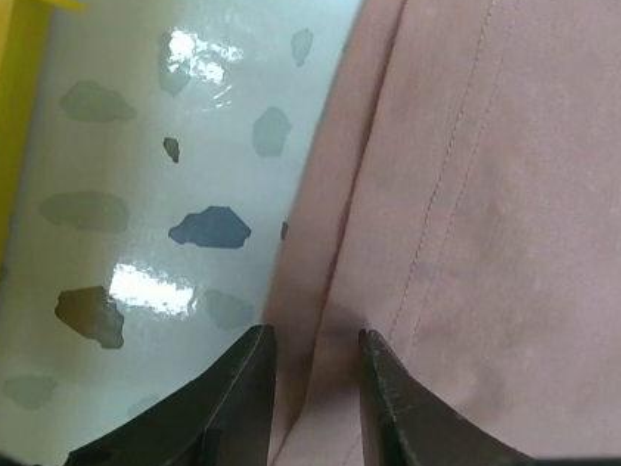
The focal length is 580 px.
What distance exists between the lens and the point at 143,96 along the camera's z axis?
0.139 meters

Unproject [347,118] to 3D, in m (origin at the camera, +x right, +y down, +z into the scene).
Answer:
(0.009, -0.028, 0.142)

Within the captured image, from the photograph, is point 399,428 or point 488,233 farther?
point 488,233

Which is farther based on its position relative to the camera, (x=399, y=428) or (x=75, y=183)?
(x=75, y=183)

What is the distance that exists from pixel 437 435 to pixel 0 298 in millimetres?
120

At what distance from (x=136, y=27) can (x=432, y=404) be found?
106 mm

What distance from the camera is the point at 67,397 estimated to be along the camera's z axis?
6.16 inches

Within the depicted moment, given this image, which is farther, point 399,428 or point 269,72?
point 269,72

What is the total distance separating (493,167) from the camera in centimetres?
14.6

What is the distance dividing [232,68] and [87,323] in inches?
2.95

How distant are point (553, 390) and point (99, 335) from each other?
127 millimetres

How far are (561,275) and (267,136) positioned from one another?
87 mm

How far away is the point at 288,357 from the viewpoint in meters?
0.156

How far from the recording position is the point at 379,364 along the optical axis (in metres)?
0.112

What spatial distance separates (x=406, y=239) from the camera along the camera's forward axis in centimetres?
14.9

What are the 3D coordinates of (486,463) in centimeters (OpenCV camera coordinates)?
(2.1, 2.7, 6.6)

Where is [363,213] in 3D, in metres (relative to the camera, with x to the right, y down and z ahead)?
(0.014, -0.005, 0.147)

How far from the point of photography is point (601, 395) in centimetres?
16.2

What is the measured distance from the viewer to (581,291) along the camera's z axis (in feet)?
0.507

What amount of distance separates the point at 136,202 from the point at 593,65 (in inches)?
4.70

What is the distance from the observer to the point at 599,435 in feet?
0.544
